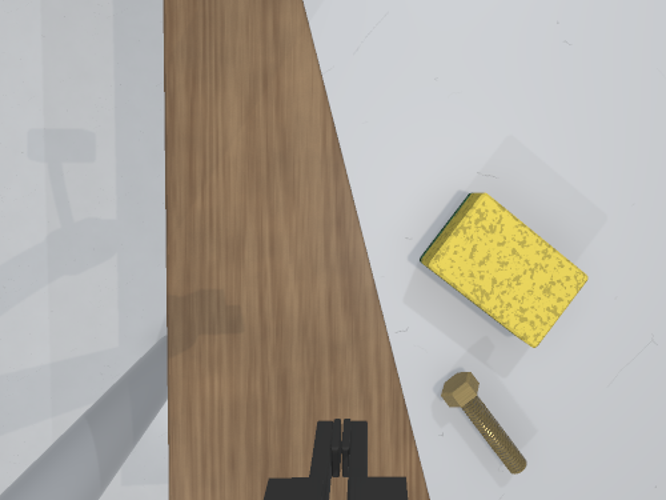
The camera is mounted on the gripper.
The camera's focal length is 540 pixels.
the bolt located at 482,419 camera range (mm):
400
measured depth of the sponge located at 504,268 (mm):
373
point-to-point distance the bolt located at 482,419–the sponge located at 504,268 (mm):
116
